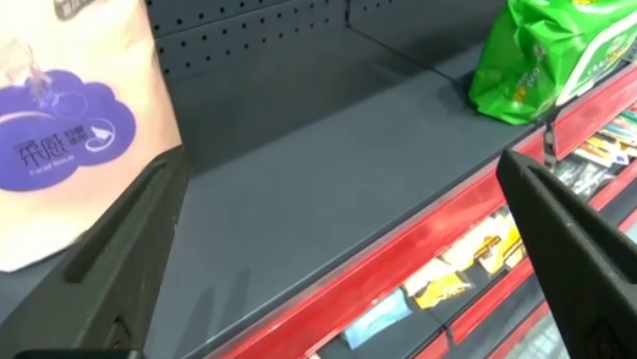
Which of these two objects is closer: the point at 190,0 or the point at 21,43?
the point at 21,43

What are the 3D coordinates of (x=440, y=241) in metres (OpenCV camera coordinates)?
(0.103, 0.053, 0.342)

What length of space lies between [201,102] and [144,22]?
17.7cm

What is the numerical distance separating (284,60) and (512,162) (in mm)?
417

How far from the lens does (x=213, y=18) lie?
0.460 meters

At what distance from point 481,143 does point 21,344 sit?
373mm

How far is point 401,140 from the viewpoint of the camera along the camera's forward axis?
381 millimetres

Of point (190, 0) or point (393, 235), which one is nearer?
point (393, 235)

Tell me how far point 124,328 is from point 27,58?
19.6 cm

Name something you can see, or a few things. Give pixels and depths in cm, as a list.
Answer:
- grey shelf board [291,197]: 33.0 cm
- purple cloud [36,98]: 22.5 cm

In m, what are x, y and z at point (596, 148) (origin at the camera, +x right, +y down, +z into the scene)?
(0.670, -0.074, 0.979)

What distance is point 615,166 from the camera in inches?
37.43

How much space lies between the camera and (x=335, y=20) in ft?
1.852

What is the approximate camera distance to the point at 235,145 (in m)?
0.381

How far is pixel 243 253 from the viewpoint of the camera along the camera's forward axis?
29.1 centimetres

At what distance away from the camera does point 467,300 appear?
735 mm

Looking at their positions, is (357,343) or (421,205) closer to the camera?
(421,205)

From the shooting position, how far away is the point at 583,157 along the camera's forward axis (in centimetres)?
95.6
